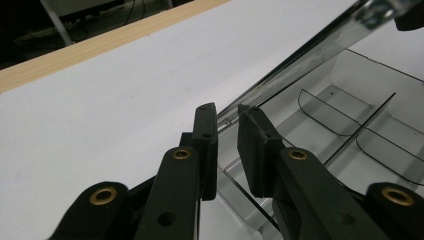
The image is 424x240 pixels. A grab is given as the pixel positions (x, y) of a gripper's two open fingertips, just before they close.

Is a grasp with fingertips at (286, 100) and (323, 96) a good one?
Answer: Yes

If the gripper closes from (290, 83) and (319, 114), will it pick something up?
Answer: No

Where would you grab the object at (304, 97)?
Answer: [[290, 97], [320, 99]]

